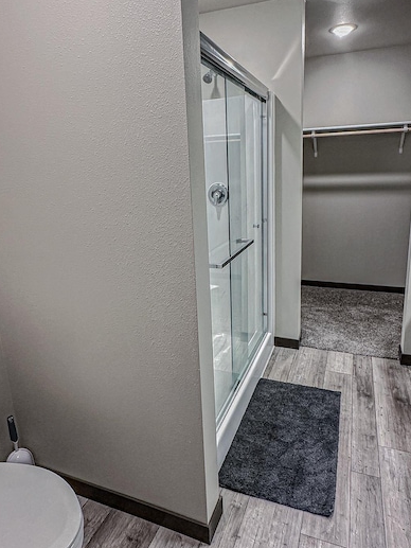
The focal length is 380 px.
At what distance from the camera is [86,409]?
1609mm

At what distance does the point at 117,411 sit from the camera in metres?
1.54

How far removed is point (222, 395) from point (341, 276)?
2688 millimetres

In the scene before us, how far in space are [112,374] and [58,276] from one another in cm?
43

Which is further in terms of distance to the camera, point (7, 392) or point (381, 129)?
point (381, 129)

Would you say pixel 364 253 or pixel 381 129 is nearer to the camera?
pixel 381 129

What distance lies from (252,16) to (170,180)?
203cm

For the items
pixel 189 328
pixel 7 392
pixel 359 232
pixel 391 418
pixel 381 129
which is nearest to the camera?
pixel 189 328

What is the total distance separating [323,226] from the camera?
13.9 feet

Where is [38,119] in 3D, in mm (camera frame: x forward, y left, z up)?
(1296, 582, 546)

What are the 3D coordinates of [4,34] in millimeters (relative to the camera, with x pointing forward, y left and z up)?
(1256, 687, 826)

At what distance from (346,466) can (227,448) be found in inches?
23.2

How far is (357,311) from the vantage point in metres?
3.67

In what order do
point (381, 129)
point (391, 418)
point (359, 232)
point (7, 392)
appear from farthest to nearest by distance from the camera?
point (359, 232)
point (381, 129)
point (391, 418)
point (7, 392)

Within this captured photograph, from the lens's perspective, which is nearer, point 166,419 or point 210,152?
point 166,419

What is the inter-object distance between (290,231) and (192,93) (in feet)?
6.03

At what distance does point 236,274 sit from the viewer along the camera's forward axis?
7.72 ft

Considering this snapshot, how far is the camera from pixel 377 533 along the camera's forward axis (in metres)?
1.55

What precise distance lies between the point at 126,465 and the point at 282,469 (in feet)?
2.53

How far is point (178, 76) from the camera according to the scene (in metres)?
1.07

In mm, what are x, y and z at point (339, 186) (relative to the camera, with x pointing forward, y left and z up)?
(4049, -1485, 985)

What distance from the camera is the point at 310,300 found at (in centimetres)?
401

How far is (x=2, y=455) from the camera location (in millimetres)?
1800
